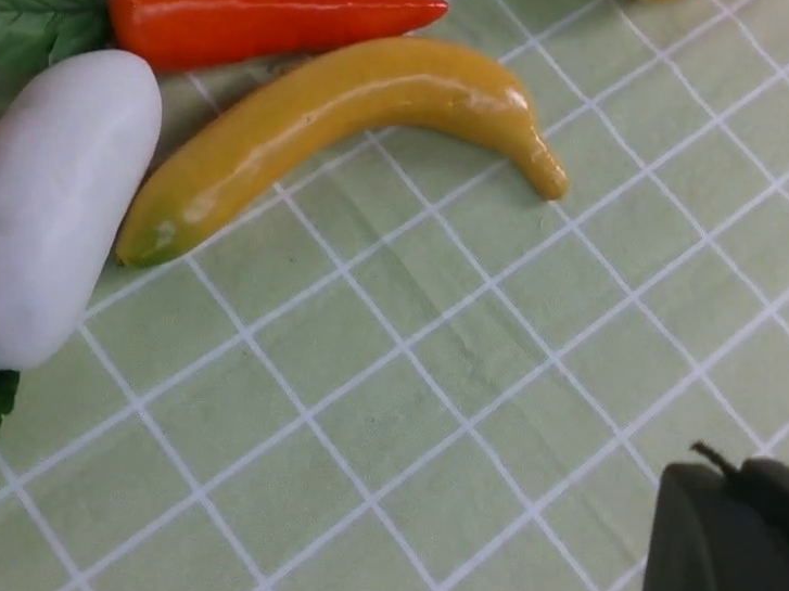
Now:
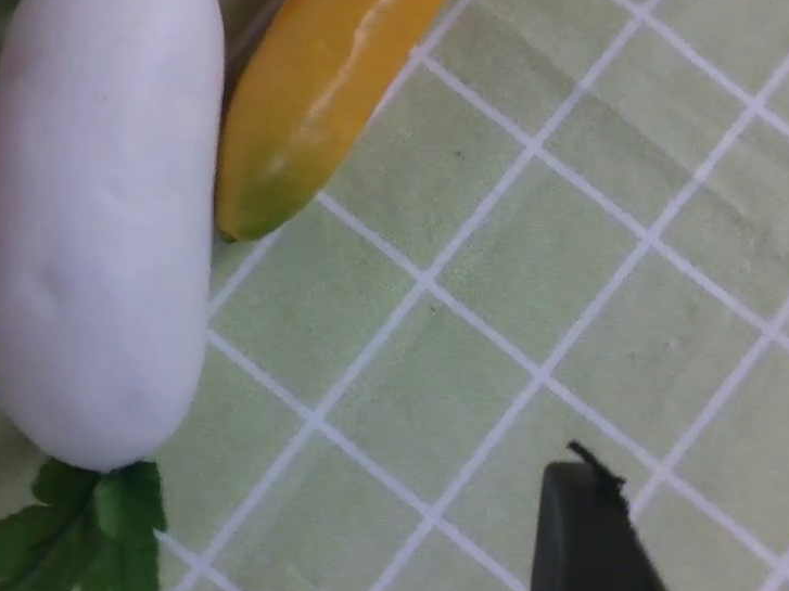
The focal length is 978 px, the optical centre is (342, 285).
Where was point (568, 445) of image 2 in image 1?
[311, 467]
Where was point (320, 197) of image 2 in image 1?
[190, 259]
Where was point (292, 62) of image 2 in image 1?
[193, 160]
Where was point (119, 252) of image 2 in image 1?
[49, 220]
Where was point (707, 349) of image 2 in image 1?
[423, 428]
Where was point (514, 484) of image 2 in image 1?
[268, 484]
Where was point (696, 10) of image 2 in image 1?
[465, 216]
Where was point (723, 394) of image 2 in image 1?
[427, 460]
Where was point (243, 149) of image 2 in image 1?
[145, 202]
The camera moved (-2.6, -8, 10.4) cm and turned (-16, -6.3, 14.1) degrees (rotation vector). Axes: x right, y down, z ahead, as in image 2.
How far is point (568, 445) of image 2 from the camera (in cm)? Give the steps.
Match in image 1: (311, 467)
Lens distortion: small
With the camera's turn undone = (311, 467) rotated by (16, 6.3, -14.1) degrees = (429, 183)
Shift in y = 183 - 445 = -262 px
Pixels from centre = 183 - 285 = -102 px
Depth = (focal length * move down - pixels from centre * move ahead) / shift = (978 * (-8) - (-102) * 10.4) / (-262) = (-7824 - (-1060.8)) / (-262) = -6763.2 / (-262) = 25.8 cm
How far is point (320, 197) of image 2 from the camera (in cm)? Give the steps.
Match in image 1: (190, 259)
Lens distortion: small
With the camera's turn undone = (190, 259) rotated by (16, 6.3, -14.1) degrees = (258, 7)
Shift in y = 7 - 197 = -190 px
Pixels from centre = 7 - 285 = -278 px
Depth = (focal length * move down - pixels from centre * move ahead) / shift = (978 * (-8) - (-278) * 10.4) / (-190) = (-7824 - (-2891.2)) / (-190) = -4932.8 / (-190) = 26.0 cm
